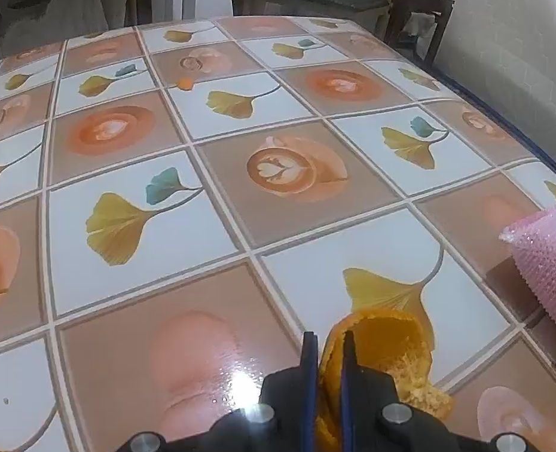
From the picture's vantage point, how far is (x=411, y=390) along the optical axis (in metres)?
0.118

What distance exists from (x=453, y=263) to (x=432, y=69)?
1.852 m

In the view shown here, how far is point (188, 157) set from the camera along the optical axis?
21.8cm

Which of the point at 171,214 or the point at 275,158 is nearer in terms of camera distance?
the point at 171,214

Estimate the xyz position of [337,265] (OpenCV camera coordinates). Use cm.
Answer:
(2.8, 1.8, 16.9)

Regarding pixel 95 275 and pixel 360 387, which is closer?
pixel 360 387

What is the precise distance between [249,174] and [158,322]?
0.331 feet

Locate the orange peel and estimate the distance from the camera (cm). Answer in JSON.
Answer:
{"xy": [376, 354], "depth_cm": 13.0}

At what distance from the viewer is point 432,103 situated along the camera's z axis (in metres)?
0.300

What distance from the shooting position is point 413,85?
12.64 inches

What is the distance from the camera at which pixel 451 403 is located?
0.115 m

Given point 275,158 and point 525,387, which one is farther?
point 275,158

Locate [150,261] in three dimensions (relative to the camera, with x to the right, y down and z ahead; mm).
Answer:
(-59, 15, 164)

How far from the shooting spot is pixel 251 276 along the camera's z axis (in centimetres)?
16.2

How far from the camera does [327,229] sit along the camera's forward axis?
185 millimetres

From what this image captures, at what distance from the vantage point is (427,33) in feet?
4.269

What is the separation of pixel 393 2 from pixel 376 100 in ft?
3.887

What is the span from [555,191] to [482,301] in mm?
152

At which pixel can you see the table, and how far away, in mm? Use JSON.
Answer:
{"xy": [184, 254], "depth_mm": 168}
